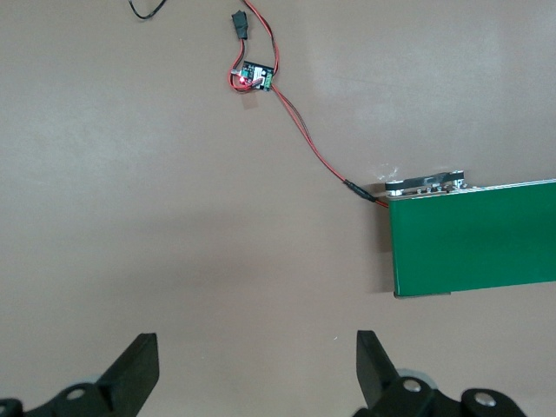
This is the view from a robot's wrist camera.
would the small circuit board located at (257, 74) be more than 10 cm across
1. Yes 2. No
2.
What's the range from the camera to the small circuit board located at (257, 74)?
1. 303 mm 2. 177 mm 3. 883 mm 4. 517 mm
4.
